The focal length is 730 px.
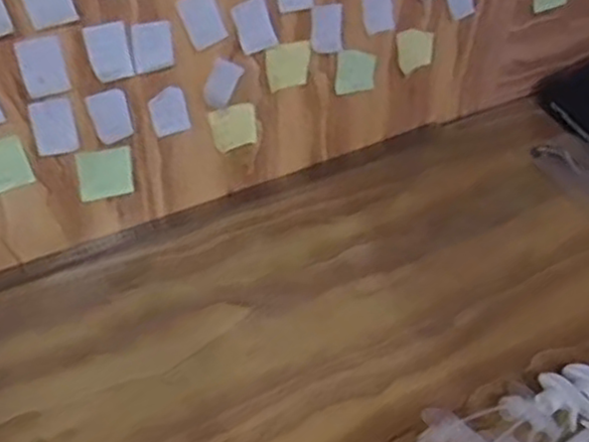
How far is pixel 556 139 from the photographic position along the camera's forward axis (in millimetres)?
1322

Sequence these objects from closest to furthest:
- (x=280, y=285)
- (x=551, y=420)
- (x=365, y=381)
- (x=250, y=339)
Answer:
(x=551, y=420)
(x=365, y=381)
(x=250, y=339)
(x=280, y=285)

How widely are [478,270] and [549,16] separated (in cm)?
54.1

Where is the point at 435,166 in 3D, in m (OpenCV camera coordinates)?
(0.260, -0.100, 1.326)

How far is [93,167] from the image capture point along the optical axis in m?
1.10

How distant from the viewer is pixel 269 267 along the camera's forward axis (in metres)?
1.26

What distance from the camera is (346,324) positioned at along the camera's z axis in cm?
120.9

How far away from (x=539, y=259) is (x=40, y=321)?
821 mm

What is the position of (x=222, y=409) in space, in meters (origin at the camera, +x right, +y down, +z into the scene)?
(-0.106, 0.284, 1.116)

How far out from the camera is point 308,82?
1179 mm

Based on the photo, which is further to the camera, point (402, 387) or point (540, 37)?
point (540, 37)

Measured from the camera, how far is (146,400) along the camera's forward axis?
1064 millimetres

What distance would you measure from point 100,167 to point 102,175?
1.5 centimetres

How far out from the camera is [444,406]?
3.167 ft

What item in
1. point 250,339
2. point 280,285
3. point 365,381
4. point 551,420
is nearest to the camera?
point 551,420

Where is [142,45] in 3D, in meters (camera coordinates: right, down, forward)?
(-0.196, -0.230, 1.009)

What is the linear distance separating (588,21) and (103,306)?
1046 millimetres

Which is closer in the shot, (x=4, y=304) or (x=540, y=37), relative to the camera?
(x=4, y=304)

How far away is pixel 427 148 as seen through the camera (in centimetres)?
130.6

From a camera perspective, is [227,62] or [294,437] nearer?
[294,437]

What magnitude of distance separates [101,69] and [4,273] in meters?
0.36

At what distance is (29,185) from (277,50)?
396mm

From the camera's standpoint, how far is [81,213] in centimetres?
113.9
